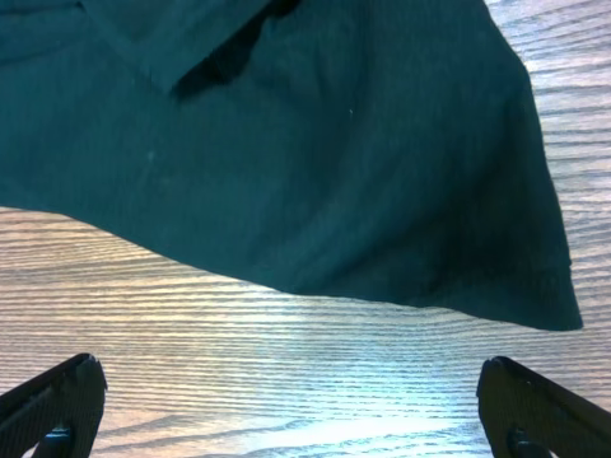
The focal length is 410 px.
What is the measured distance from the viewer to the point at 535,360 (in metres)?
0.188

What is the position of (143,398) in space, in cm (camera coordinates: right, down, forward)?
(-9.4, 9.8, 23.5)

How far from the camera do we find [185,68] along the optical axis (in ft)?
0.582

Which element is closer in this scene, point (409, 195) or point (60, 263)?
point (409, 195)

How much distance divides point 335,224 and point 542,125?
0.100 meters

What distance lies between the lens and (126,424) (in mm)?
239

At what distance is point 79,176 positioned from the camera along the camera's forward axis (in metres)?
0.222

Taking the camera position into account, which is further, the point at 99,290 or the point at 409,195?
the point at 99,290

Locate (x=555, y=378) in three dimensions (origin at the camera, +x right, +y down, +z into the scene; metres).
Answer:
(0.111, 0.066, 0.186)

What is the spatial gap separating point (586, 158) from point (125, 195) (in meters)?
0.218

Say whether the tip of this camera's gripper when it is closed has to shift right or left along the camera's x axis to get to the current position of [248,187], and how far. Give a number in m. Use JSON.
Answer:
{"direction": "left", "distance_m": 0.024}

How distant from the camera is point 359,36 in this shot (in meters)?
0.178

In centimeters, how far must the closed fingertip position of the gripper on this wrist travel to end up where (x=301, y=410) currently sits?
13.3

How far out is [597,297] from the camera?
0.181 meters

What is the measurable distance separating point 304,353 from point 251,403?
1.67 inches

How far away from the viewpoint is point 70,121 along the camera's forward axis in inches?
8.80

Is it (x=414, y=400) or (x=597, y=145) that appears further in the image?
(x=414, y=400)

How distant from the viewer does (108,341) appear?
23.8cm

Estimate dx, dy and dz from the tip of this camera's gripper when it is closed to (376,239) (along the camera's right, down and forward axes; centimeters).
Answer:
(3.3, -3.0, 8.1)

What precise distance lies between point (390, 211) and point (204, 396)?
14.5 cm

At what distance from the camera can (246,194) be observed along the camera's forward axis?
0.652 feet

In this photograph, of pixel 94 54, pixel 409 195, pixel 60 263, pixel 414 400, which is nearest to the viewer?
pixel 409 195

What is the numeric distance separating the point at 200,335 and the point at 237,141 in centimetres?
10.6

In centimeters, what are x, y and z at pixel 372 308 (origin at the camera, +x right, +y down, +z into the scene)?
(3.2, 3.9, 20.3)

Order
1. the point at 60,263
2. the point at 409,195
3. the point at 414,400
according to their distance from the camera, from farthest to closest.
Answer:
the point at 60,263, the point at 414,400, the point at 409,195

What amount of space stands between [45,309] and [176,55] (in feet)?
0.585

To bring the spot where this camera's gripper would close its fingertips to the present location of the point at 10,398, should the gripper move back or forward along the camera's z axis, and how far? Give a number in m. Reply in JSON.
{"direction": "back", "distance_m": 0.028}
